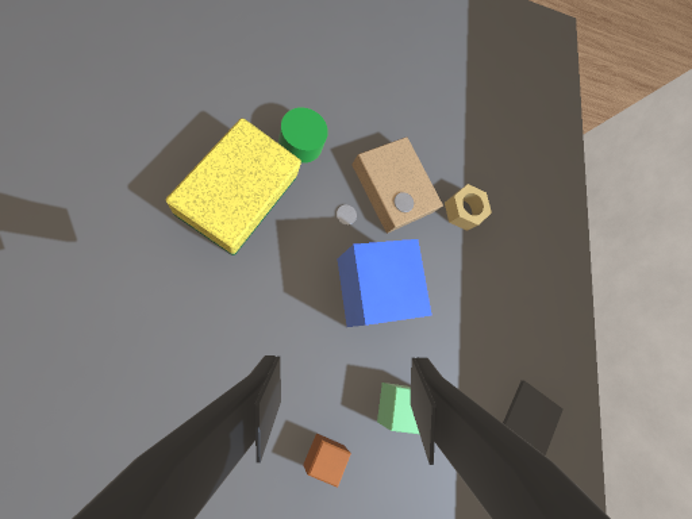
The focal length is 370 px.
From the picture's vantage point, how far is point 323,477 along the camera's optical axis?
27.9 cm

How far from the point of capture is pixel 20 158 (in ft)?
0.97

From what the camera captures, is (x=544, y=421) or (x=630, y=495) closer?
(x=544, y=421)

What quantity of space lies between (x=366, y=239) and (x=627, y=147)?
0.61 meters

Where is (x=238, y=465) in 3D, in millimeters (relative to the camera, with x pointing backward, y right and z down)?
(-289, -85, 163)

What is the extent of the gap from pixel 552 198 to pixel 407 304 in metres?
0.26

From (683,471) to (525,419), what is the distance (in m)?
0.36

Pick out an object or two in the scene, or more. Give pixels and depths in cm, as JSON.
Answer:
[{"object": "coin", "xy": [346, 215], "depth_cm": 35.5}, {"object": "cube", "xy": [326, 460], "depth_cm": 28.2}, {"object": "box", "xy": [395, 179], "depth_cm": 35.3}, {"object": "sponge", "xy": [234, 187], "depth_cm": 29.9}, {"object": "cylinder", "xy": [303, 134], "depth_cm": 33.5}, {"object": "block", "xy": [383, 283], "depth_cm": 29.2}]

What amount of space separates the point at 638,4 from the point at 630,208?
6.573 feet

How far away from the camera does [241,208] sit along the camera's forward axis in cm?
29.6

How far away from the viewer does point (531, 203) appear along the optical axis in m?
0.42

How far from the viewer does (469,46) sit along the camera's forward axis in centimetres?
44.5

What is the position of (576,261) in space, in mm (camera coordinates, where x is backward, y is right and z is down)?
(-419, 264, 2)

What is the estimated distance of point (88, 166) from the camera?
306 mm

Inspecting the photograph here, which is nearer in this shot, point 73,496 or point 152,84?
point 73,496

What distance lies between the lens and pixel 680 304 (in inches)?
21.56

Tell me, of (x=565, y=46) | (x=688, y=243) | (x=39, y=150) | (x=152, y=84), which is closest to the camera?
(x=39, y=150)

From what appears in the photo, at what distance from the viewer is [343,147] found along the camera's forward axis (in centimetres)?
37.2
